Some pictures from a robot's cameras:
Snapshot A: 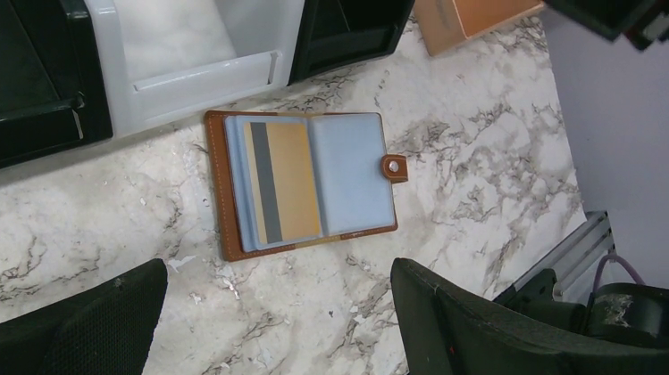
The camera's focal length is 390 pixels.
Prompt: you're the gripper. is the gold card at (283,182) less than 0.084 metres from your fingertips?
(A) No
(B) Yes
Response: A

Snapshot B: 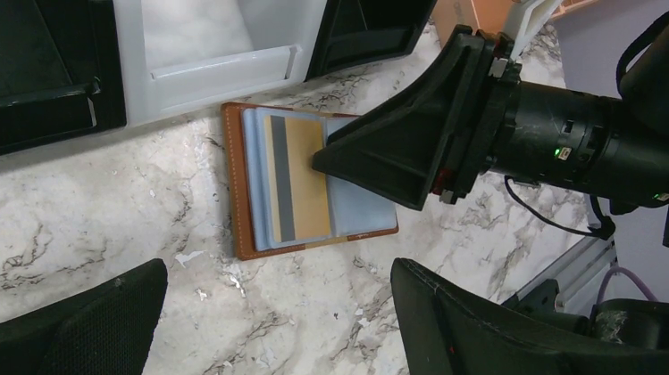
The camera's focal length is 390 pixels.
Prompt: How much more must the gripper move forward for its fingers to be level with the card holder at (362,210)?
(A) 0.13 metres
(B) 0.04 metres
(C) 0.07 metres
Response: A

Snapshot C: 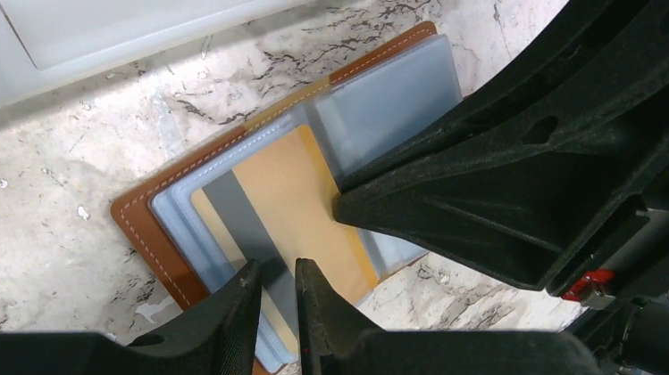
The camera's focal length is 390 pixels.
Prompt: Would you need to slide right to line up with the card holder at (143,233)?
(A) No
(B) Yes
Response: A

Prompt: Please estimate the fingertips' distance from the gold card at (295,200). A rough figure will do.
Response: 0.03 metres

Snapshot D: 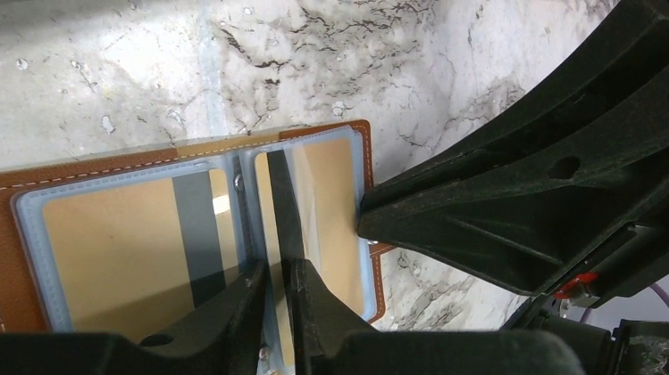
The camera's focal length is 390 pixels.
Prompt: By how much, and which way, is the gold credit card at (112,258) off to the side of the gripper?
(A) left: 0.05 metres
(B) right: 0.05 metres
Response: A

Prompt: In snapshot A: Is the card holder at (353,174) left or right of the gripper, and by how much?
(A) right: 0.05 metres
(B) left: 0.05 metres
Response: A

